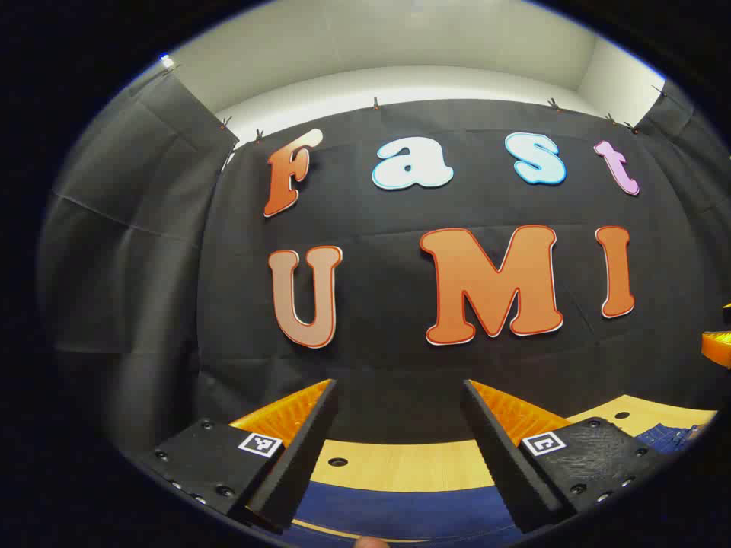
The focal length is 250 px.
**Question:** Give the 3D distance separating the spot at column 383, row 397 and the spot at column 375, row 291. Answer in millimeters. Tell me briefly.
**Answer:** Best guess: 386 millimeters.

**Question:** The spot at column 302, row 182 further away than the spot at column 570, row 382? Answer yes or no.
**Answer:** Yes.

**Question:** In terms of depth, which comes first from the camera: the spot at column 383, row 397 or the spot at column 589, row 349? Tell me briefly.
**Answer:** The spot at column 589, row 349, I think.

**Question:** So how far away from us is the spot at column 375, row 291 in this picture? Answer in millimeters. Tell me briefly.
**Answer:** 694 millimeters from the camera.

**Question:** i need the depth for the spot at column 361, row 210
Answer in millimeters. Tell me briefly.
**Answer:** Close to 716 millimeters.

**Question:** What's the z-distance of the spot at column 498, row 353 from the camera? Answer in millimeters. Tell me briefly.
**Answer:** Approximately 564 millimeters.

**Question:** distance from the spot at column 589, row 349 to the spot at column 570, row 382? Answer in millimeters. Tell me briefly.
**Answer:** Roughly 132 millimeters.

